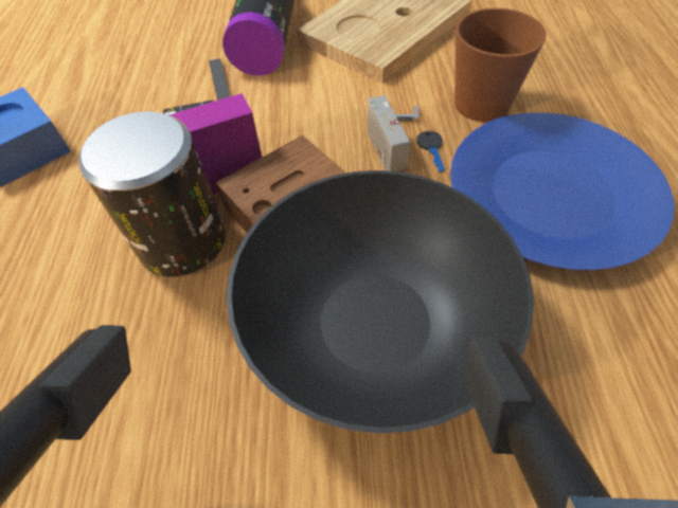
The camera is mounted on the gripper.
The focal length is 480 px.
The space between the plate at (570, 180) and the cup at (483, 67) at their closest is 0.5 inches.
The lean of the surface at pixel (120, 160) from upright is 90 deg.
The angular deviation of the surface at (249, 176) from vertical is 90 deg.
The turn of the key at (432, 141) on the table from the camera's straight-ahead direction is 4 deg.
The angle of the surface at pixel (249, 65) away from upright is 0 deg.
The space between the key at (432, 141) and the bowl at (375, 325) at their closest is 3.5 inches.
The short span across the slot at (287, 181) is 0.4 inches.
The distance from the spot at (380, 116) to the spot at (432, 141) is 2.6 inches.
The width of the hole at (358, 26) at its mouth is 2.0 inches.
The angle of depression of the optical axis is 55 deg.
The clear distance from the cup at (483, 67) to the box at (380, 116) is 2.9 inches.
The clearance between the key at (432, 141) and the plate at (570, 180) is 0.6 inches.
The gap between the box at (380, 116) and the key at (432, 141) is 1.0 inches.
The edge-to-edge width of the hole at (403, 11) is 0.8 inches.
